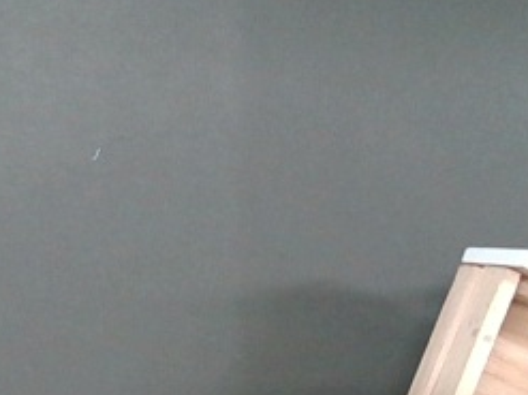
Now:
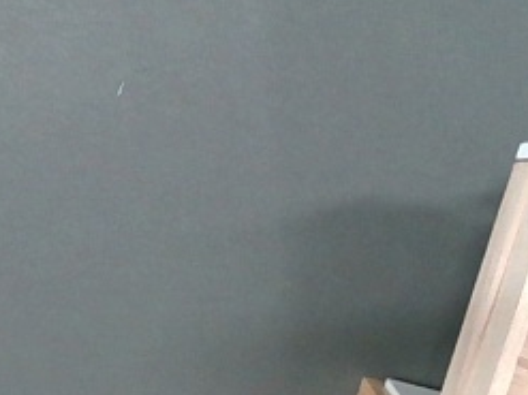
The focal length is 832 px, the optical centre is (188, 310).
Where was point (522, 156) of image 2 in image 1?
[467, 260]
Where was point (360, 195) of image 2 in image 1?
[314, 279]
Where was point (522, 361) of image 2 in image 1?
out of view
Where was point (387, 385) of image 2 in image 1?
out of view
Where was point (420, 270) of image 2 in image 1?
[364, 355]
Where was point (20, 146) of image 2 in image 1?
out of view
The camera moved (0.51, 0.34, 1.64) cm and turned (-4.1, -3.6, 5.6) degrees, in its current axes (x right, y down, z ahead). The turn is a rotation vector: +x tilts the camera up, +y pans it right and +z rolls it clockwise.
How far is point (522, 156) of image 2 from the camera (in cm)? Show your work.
In image 1: (467, 260)
Lens distortion: small
Corrected for the turn = (467, 260) rotated by (4.1, 3.6, -5.6) degrees = (520, 168)
Disparity in y = 168 - 156 = 12 px
Pixels from centre = 168 - 310 = -142 px
Depth = (focal length * move down - pixels from centre * move ahead) / disparity = (832 * 0.34 - (-142) * 1.64) / 12 = (282.88 - (-232.88)) / 12 = 515.76 / 12 = 43.0 cm
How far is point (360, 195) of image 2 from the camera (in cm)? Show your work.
In image 1: (314, 279)
Lens distortion: small
Corrected for the turn = (314, 279) rotated by (4.1, 3.6, -5.6) degrees = (362, 204)
Disparity in y = 204 - 195 = 9 px, too small to triangulate
Estimated depth ~ 55.1 cm
